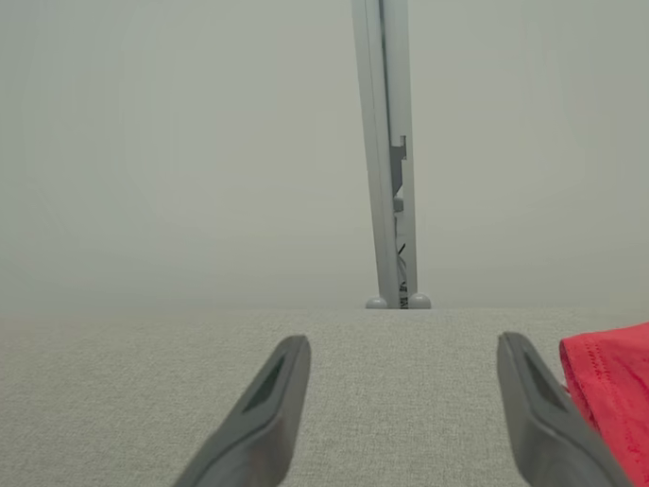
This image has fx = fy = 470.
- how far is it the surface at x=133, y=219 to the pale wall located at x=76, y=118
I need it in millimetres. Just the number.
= 172
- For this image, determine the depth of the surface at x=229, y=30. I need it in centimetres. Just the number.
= 73.1
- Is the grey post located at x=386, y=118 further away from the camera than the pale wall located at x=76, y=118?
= no
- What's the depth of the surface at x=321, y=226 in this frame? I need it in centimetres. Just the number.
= 79.0
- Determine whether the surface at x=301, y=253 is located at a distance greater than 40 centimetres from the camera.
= yes
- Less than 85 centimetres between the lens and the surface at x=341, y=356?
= yes
